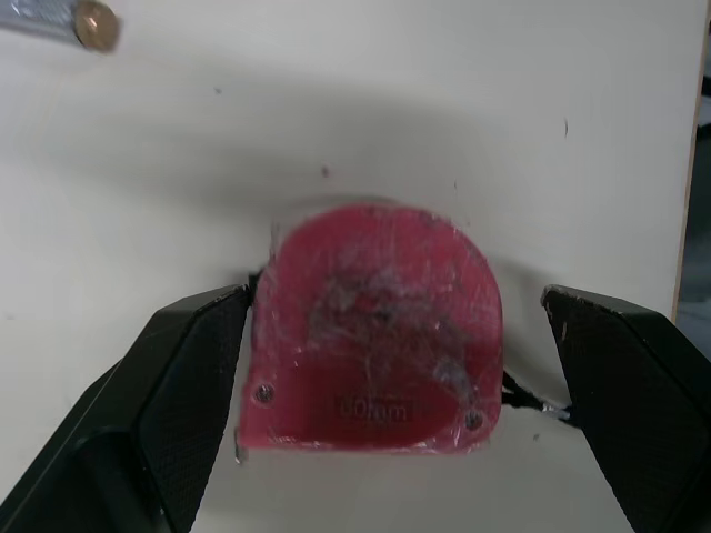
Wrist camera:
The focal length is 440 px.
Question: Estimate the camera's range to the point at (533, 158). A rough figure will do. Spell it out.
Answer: Twelve centimetres.

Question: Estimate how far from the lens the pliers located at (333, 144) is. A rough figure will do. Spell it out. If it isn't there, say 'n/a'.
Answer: n/a

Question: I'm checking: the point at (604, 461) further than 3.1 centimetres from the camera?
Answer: Yes.

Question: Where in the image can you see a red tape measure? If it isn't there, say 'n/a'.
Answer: (373, 339)

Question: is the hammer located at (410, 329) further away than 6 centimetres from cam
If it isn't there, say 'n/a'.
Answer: n/a

